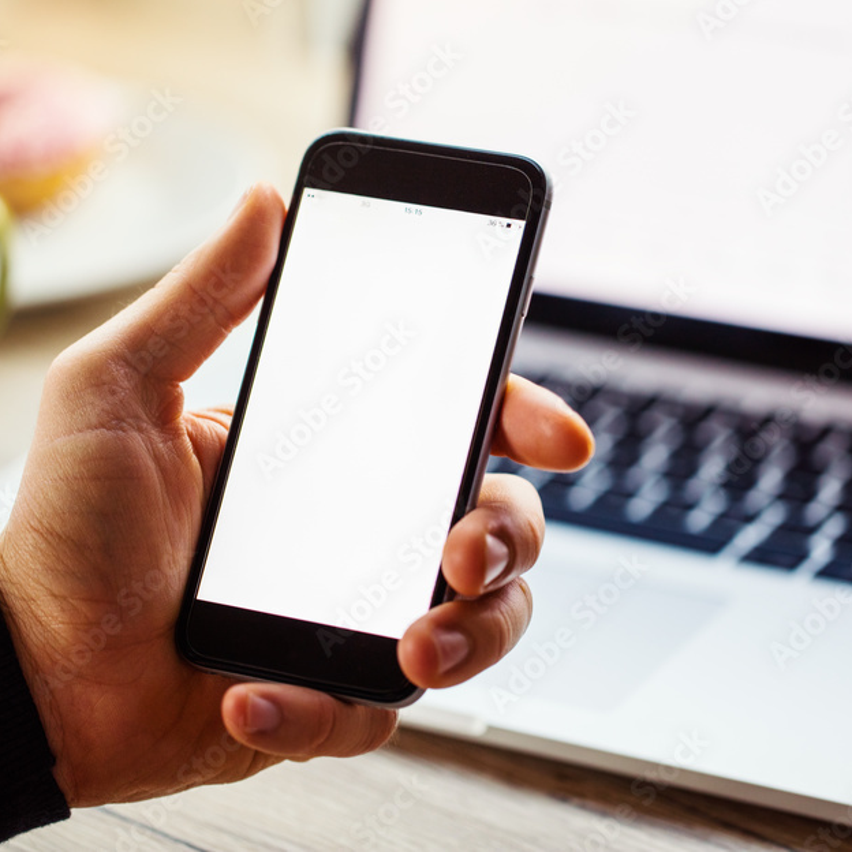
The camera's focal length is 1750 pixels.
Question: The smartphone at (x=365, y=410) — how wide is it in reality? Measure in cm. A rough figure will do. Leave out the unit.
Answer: 6

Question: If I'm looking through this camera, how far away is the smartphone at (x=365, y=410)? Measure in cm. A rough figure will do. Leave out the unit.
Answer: 44

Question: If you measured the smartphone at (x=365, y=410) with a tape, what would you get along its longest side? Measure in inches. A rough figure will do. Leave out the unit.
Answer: 5

